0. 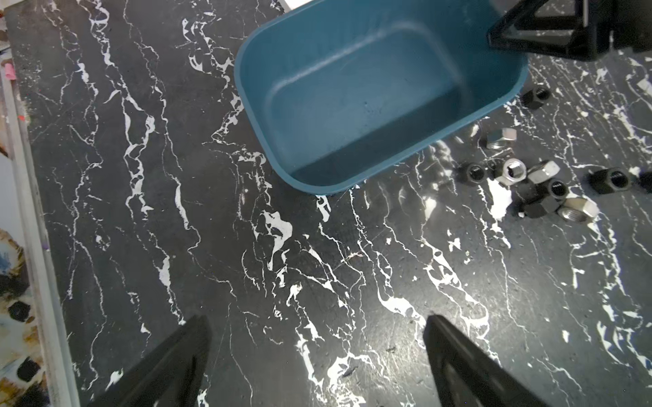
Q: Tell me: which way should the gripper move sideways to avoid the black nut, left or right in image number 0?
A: left
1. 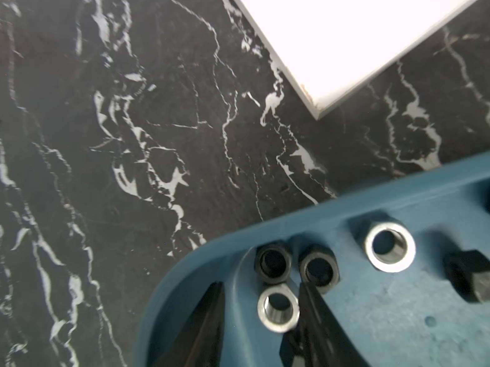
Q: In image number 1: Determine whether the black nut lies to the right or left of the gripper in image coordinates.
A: right
